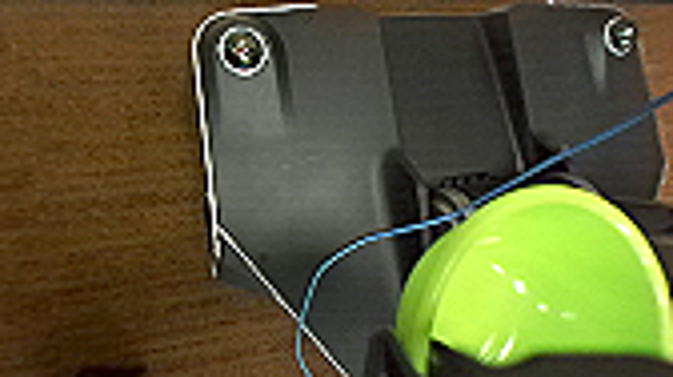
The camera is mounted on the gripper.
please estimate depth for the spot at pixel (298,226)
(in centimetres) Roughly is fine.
40 cm
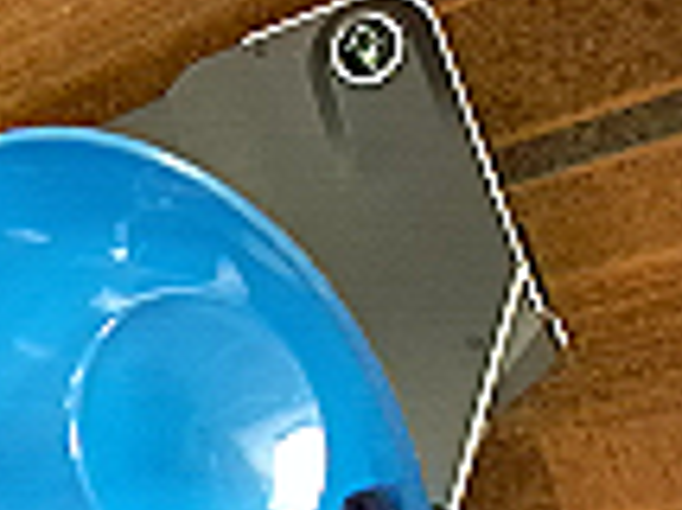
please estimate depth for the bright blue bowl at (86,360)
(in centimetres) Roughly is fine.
19 cm
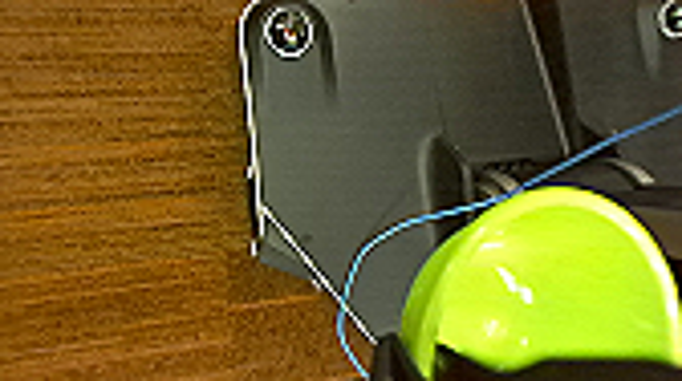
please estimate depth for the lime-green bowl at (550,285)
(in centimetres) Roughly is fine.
14 cm
